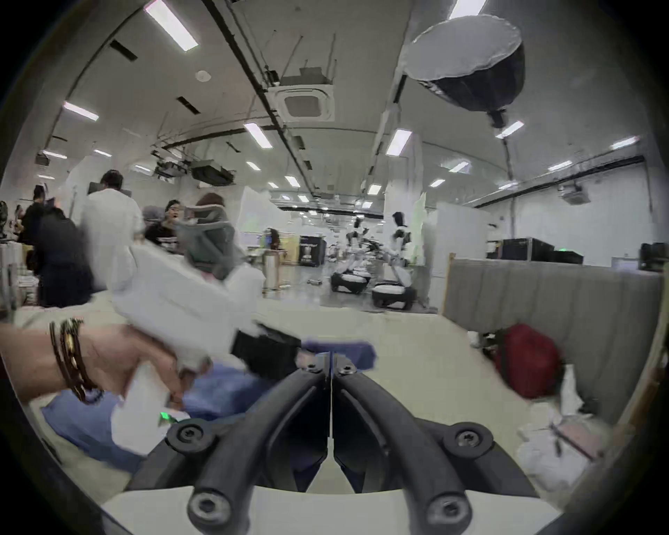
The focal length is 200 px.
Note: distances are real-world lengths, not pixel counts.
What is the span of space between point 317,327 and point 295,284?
358.2cm

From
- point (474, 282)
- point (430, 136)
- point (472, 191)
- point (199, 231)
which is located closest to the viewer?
point (474, 282)

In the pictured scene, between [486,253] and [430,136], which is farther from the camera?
[430,136]

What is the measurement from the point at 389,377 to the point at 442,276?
9.476ft

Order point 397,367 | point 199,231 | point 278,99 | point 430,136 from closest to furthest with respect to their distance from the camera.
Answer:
point 397,367, point 199,231, point 278,99, point 430,136

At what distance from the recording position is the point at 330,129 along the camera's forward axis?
207.16 inches

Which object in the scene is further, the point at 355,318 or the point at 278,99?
the point at 278,99

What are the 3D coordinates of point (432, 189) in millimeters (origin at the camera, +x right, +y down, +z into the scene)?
(3414, -2745, 6065)

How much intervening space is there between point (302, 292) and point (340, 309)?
2.670 metres

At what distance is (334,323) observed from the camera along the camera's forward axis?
2.695ft

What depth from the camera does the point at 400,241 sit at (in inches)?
112.81

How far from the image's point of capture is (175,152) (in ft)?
15.575

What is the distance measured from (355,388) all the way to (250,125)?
4.795 meters

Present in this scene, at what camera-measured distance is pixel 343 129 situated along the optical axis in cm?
519.1

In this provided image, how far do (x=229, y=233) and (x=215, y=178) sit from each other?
21.433ft

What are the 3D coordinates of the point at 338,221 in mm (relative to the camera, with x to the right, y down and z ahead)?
(147, -1766, 7411)

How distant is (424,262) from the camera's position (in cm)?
334.5

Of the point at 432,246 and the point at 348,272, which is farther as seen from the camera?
the point at 348,272

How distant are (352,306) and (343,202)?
220.85 inches

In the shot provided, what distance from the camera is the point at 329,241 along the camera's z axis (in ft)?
24.277

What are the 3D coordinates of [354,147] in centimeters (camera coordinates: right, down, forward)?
(67.3, -413.8, 601.2)

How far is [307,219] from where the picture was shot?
7.419 metres

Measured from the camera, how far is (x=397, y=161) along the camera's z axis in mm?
5655
